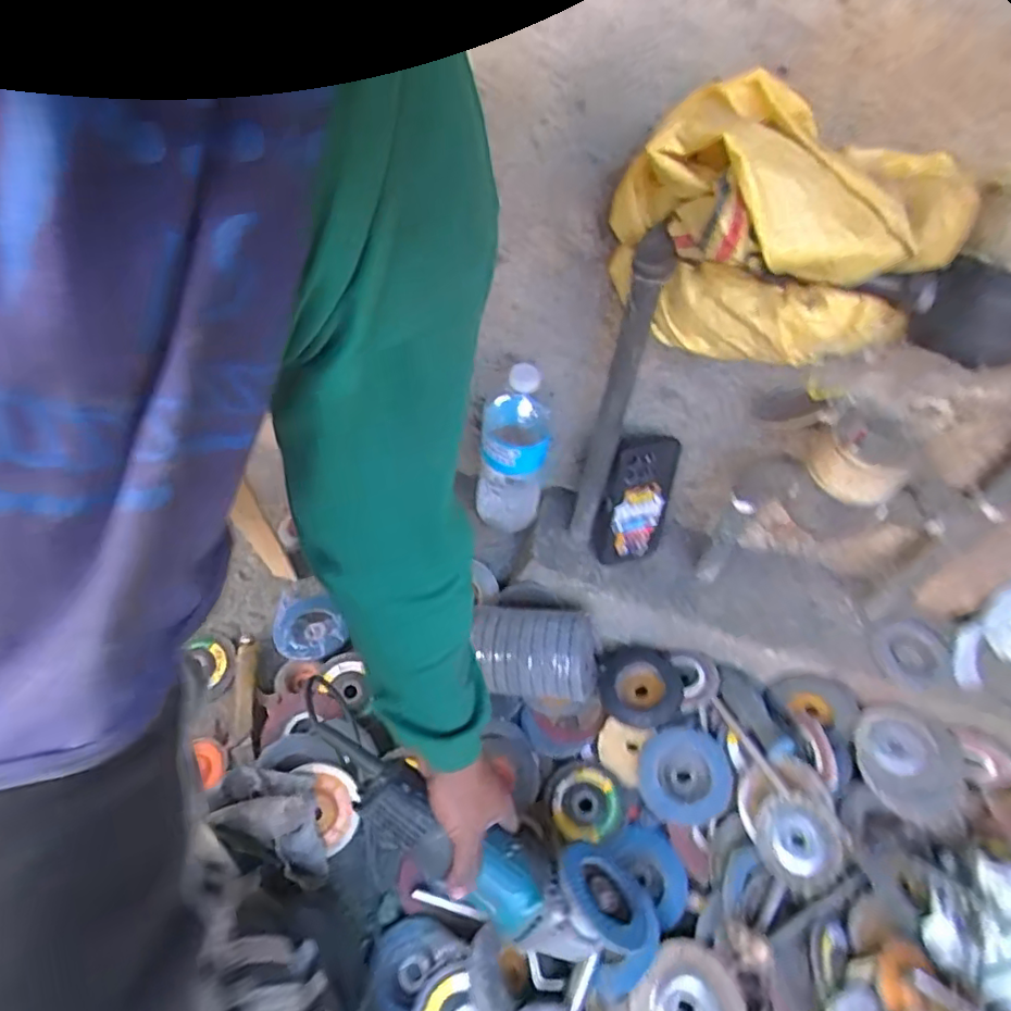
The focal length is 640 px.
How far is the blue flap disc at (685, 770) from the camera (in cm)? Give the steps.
Edge pixels: (685, 726), (686, 826)
Real size ≈ 10.9 cm
Size in pixels = sqrt((686 - 685)^2 + (826 - 726)^2) = 100 px
Depth = focal length * real size / size in pixels = 640 * 10.9 / 100 = 69.8 cm
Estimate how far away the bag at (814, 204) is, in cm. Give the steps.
Edge pixels: (616, 185), (908, 320)
Real size ≈ 24.4 cm
Size in pixels = sqrt((908 - 616)^2 + (320 - 185)^2) = 322 px
Depth = focal length * real size / size in pixels = 640 * 24.4 / 322 = 48.5 cm
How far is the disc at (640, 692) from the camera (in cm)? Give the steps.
Edge pixels: (598, 687), (683, 687)
Real size ≈ 9.9 cm
Size in pixels = 683 - 598 = 85 px
Depth = focal length * real size / size in pixels = 640 * 9.9 / 85 = 74.5 cm
